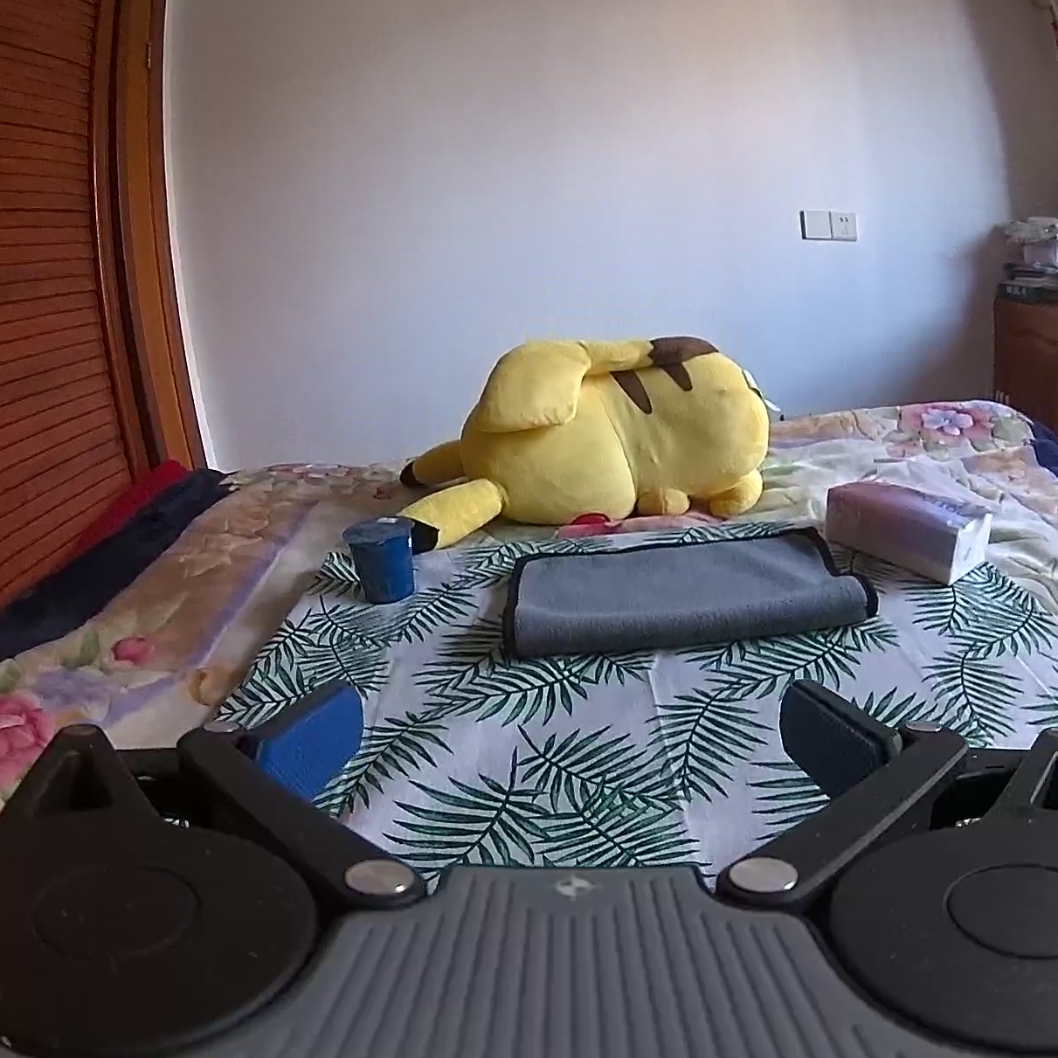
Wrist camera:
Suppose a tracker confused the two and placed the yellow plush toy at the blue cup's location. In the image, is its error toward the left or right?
left

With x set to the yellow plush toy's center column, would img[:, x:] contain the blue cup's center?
no

